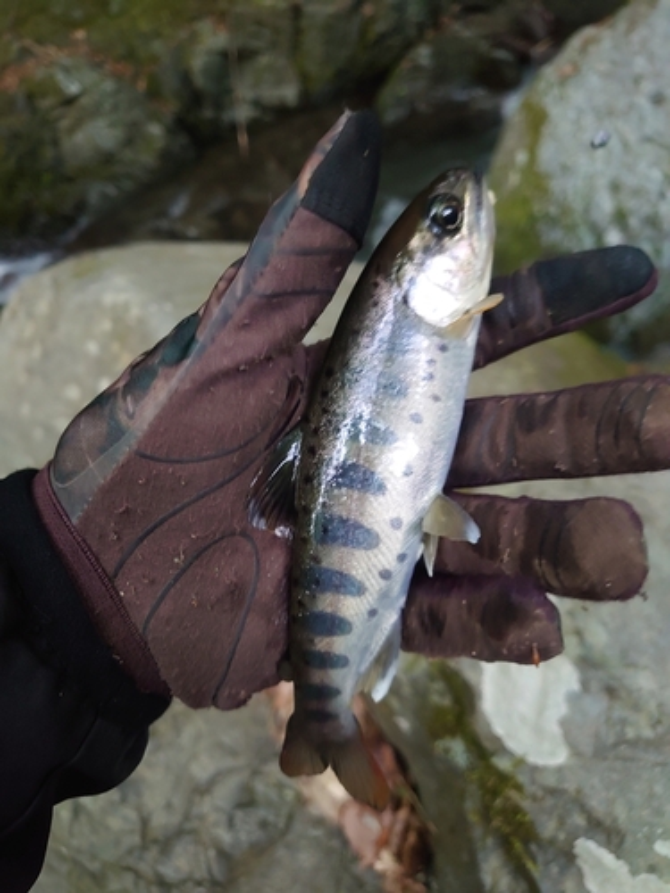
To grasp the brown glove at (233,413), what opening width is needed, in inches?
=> 4.3 in.
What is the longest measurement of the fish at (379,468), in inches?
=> 6.5 in.
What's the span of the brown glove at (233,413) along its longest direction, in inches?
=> 6.9 in.
